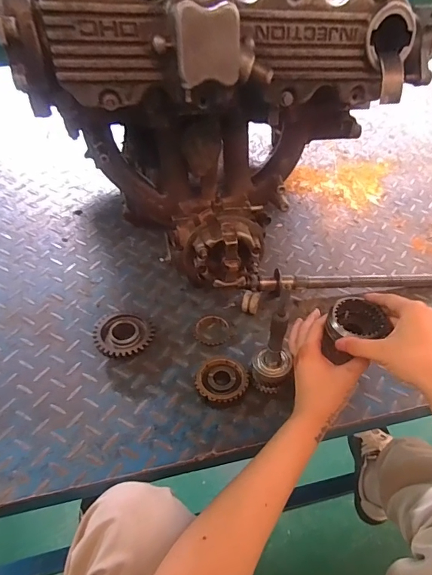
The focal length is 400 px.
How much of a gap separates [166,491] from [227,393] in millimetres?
140

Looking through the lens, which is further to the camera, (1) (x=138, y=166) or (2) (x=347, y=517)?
(2) (x=347, y=517)

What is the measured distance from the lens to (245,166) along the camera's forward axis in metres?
0.640

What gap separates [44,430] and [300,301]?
40.4 centimetres

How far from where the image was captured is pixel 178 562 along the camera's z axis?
0.977 ft

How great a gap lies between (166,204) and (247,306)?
0.628ft

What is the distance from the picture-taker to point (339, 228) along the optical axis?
2.461 feet

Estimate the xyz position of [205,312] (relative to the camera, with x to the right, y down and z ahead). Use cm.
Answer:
(-1.4, 4.3, 61.9)

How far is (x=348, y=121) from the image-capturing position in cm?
60.8

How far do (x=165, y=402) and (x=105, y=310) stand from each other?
189 mm

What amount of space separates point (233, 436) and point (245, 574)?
0.567 ft

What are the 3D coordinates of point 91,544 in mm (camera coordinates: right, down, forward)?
(-117, 240, 346)

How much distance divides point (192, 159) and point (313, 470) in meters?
0.900

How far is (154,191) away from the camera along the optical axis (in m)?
0.621

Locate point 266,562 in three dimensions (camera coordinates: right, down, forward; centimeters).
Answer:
(12.6, 70.5, 91.1)

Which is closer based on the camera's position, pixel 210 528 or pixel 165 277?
pixel 210 528

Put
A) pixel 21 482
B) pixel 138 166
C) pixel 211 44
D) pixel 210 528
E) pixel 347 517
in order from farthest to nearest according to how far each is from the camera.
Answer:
pixel 347 517 → pixel 138 166 → pixel 21 482 → pixel 211 44 → pixel 210 528

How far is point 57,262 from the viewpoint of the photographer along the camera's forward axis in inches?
27.12

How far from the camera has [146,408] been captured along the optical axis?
1.643 feet

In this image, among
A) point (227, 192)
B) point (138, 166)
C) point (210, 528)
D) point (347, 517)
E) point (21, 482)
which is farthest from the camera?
point (347, 517)

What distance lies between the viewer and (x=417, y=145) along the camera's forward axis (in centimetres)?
94.1

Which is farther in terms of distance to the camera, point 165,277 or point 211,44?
point 165,277

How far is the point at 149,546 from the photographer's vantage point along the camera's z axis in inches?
13.27
